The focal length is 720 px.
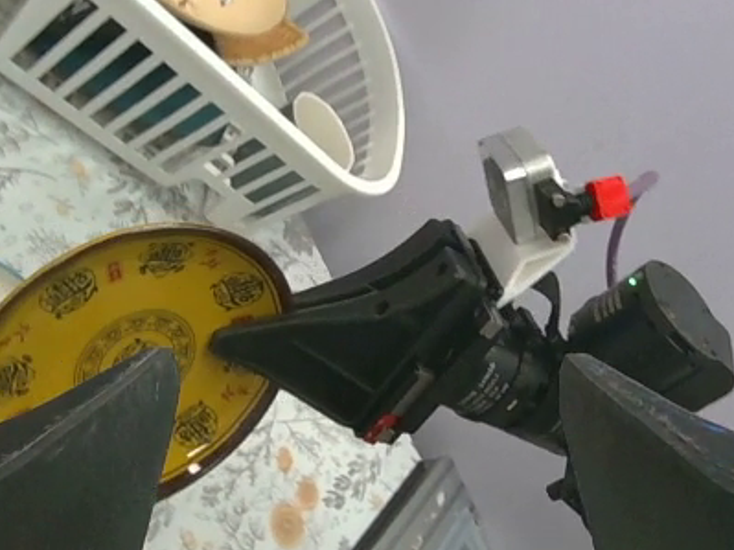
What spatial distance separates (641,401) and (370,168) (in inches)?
22.21

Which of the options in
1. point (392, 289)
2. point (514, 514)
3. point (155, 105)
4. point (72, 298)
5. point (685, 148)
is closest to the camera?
point (72, 298)

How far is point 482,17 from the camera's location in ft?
2.315

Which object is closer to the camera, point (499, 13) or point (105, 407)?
point (105, 407)

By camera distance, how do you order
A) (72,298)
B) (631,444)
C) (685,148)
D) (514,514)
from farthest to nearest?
(514,514) > (685,148) > (72,298) > (631,444)

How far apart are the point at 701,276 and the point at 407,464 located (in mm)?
360

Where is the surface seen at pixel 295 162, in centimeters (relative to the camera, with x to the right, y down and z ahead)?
(-5.6, -8.7, 56.3)

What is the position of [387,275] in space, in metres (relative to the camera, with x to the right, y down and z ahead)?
(0.010, 0.000, 0.346)

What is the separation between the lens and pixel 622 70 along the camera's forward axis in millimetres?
658

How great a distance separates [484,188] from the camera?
2.444 ft

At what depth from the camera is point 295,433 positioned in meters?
0.661

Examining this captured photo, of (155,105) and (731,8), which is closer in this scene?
(155,105)

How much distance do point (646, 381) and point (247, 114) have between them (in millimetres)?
330

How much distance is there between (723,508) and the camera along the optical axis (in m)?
0.080

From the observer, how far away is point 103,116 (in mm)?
552

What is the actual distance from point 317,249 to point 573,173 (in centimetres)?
30.2

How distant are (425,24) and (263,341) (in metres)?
0.505

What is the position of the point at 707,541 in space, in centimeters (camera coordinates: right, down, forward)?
(4.0, 3.1, 8.4)

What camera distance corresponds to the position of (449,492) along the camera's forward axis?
0.831 meters

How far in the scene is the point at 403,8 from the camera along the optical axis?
0.740 metres

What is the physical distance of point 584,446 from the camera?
0.435 feet

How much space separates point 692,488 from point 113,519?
3.39 inches

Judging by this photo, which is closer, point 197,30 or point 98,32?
point 98,32
